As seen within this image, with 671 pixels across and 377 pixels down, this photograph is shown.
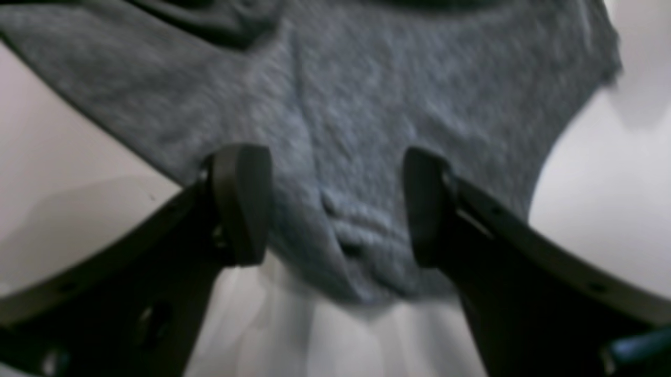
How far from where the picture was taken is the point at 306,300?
153 mm

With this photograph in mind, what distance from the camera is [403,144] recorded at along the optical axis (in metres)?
0.170

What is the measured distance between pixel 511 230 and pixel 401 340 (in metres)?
0.120

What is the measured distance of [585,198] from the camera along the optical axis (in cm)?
18.9

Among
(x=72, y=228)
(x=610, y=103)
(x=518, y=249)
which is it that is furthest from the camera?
(x=610, y=103)

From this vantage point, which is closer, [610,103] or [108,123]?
[108,123]

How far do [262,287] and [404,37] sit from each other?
0.166 m

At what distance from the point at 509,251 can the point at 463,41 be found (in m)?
0.165

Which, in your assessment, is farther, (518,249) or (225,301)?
(225,301)

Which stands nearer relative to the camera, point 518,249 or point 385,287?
point 518,249

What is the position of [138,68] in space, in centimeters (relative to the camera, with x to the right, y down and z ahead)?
(-10.0, -6.1, 14.4)

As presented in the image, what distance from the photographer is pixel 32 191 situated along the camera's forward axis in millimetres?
136

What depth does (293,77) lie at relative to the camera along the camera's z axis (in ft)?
0.520

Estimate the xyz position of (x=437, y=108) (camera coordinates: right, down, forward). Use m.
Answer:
(0.062, -0.050, 0.176)

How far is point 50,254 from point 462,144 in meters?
0.227

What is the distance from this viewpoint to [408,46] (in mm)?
174

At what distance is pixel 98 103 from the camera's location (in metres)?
0.141

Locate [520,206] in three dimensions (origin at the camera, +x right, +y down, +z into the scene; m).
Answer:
(0.116, 0.011, 0.180)

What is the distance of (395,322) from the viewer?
0.527 feet

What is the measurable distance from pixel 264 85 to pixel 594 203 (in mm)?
223

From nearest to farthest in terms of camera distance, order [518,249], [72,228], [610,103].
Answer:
[518,249] < [72,228] < [610,103]

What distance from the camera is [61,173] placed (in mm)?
139

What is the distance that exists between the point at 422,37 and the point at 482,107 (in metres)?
0.057
